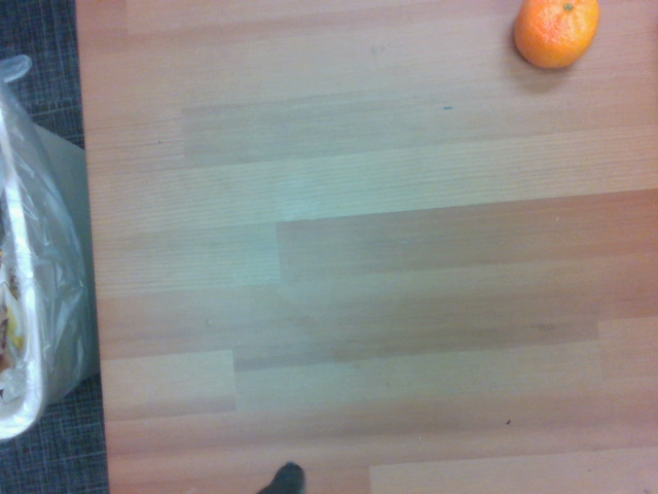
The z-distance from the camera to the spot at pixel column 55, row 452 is 1161 mm.
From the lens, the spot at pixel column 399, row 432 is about 433 mm away.
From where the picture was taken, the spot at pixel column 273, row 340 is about 440 mm away.
